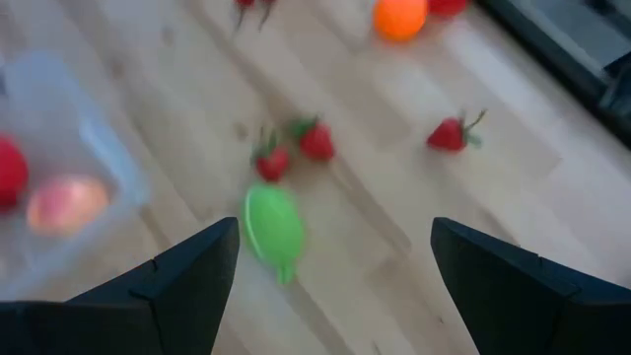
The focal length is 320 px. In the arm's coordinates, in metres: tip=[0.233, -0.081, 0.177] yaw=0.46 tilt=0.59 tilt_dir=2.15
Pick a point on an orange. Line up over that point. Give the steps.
Orange: at (399, 26)
Where the gripper would land: (341, 243)
Error right in the image ≈ 0.058 m
Error up in the image ≈ 0.205 m
Image right, in the arm's axes = (cos(yaw), sin(yaw)) = (cos(0.46), sin(0.46)) = (0.896, 0.444)
Image up, in the arm's axes = (-sin(yaw), cos(yaw)) = (-0.444, 0.896)
Move = error right · image right + error up · image up = 0.058 · (0.896, 0.444) + 0.205 · (-0.444, 0.896) = (-0.039, 0.209) m
New position = tip + move = (0.233, -0.081) + (-0.039, 0.209) = (0.194, 0.128) m
Distance to move = √((-0.039)² + 0.209²) = 0.213 m
Lined up before moving (within 0.02 m)? 0.213 ≥ 0.02, so no
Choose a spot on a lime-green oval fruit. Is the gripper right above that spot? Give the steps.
Lime-green oval fruit: at (274, 228)
Where the gripper would land: (341, 243)
Error right in the image ≈ -0.055 m
Error up in the image ≈ 0.011 m
Image right, in the arm's axes = (cos(yaw), sin(yaw)) = (cos(0.46), sin(0.46)) = (0.896, 0.444)
Image up, in the arm's axes = (-sin(yaw), cos(yaw)) = (-0.444, 0.896)
Move = error right · image right + error up · image up = -0.055 · (0.896, 0.444) + 0.011 · (-0.444, 0.896) = (-0.054, -0.015) m
New position = tip + move = (0.233, -0.081) + (-0.054, -0.015) = (0.179, -0.096) m
Distance to move = √((-0.054)² + (-0.015)²) = 0.056 m
Lined up (within 0.02 m)? 0.056 ≥ 0.02, so no
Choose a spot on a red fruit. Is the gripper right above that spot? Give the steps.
Red fruit: at (272, 164)
Where the gripper would land: (341, 243)
Error right in the image ≈ -0.060 m
Error up in the image ≈ 0.068 m
Image right, in the arm's axes = (cos(yaw), sin(yaw)) = (cos(0.46), sin(0.46)) = (0.896, 0.444)
Image up, in the arm's axes = (-sin(yaw), cos(yaw)) = (-0.444, 0.896)
Move = error right · image right + error up · image up = -0.060 · (0.896, 0.444) + 0.068 · (-0.444, 0.896) = (-0.084, 0.034) m
New position = tip + move = (0.233, -0.081) + (-0.084, 0.034) = (0.149, -0.047) m
Distance to move = √((-0.084)² + 0.034²) = 0.091 m
Lined up (within 0.02 m)? 0.091 ≥ 0.02, so no
